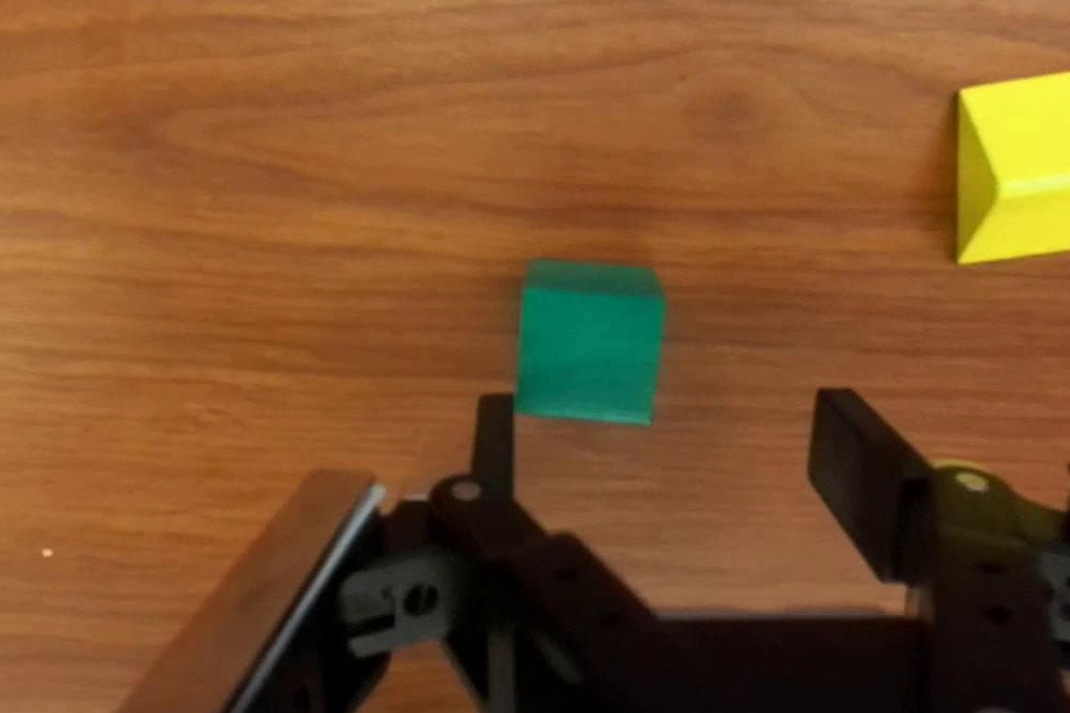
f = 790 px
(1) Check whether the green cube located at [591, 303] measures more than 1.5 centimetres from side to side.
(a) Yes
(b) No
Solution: a
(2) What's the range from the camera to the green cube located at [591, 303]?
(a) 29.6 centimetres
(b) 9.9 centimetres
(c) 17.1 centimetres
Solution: c
